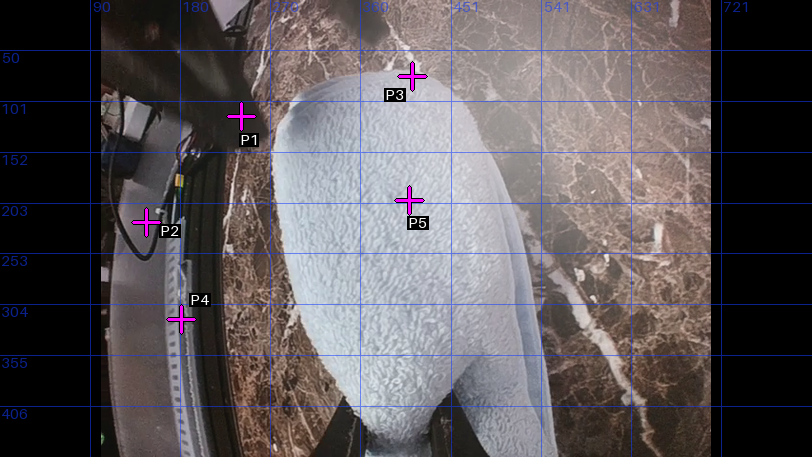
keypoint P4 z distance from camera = 0.246 m.
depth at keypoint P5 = 0.079 m.
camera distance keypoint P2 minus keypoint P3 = 0.289 m.
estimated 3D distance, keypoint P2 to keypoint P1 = 0.455 m.
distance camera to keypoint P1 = 0.063 m.
